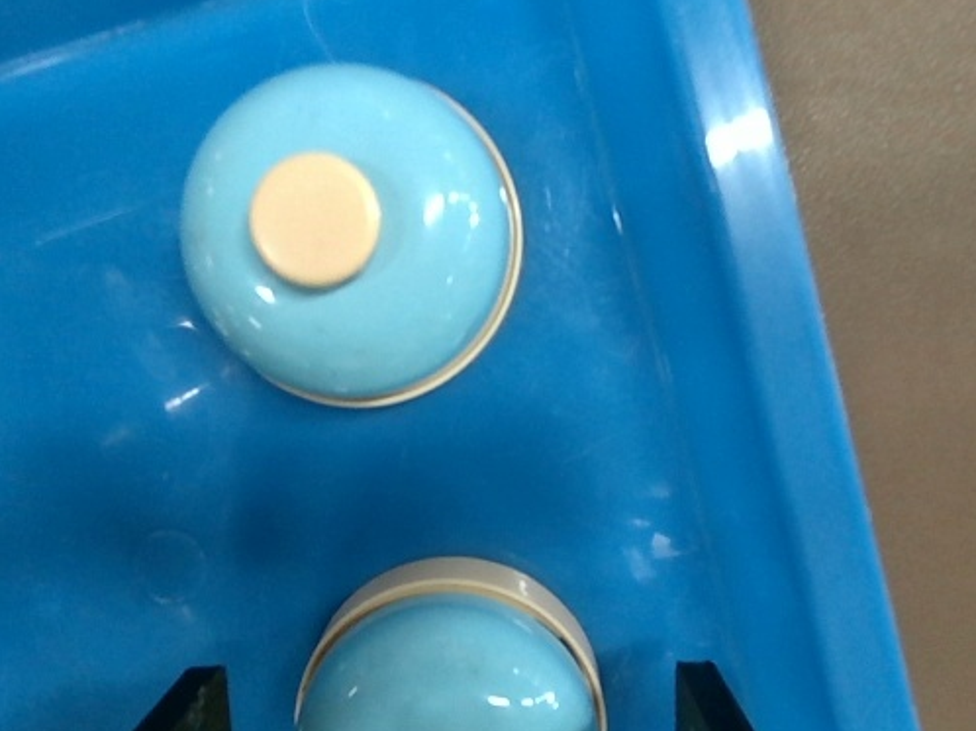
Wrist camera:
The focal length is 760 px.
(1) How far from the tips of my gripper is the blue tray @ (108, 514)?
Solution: 8.3 cm
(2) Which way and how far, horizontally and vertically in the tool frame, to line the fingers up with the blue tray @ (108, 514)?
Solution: 7.5 cm left, 3.4 cm up
